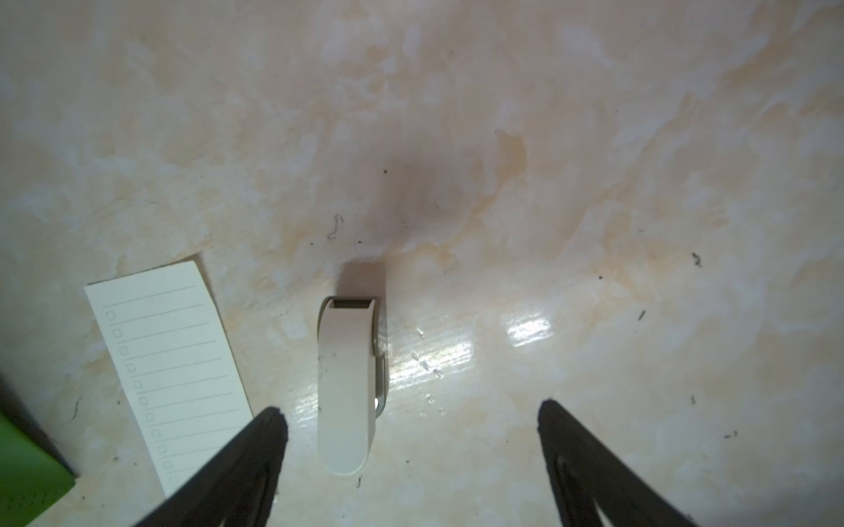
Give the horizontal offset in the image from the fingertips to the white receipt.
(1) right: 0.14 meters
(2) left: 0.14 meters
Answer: 2
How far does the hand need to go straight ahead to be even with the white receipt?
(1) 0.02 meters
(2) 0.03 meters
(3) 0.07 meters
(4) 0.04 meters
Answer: 3
